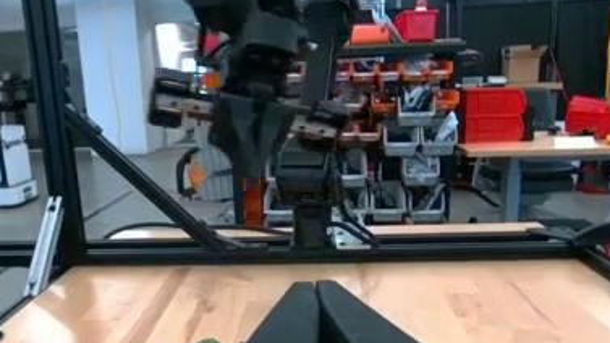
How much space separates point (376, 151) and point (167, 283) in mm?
1631

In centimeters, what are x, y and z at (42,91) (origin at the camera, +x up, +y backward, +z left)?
(10.8, -68.8, 35.6)

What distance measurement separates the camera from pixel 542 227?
795 mm

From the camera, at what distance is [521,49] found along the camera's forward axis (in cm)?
367.0

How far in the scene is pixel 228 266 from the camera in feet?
2.339

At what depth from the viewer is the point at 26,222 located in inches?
131.14

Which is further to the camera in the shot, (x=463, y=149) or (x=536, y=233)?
(x=463, y=149)

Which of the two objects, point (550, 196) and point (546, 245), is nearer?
point (546, 245)

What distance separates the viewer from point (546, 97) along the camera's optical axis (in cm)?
351.9

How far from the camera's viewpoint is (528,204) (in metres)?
3.157

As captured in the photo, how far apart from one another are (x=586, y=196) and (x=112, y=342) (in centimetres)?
377.8

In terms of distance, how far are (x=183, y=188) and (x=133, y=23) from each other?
192.5 cm

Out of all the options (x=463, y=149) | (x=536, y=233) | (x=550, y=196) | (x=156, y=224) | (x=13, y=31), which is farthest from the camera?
(x=13, y=31)

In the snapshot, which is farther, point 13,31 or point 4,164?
point 13,31

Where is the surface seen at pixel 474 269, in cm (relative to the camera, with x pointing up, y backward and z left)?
(-12.8, -68.8, -21.8)

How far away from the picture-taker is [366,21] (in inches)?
87.89

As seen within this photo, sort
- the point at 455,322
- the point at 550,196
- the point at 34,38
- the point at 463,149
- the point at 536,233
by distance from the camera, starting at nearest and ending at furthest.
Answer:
1. the point at 455,322
2. the point at 34,38
3. the point at 536,233
4. the point at 463,149
5. the point at 550,196

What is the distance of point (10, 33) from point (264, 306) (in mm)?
4925

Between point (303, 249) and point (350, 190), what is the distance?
1514 millimetres

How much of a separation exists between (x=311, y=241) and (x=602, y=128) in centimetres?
201.2

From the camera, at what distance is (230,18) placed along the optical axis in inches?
18.23

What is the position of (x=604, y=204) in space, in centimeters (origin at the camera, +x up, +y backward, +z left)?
(-22.0, -346.2, -189.0)

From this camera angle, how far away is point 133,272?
698mm
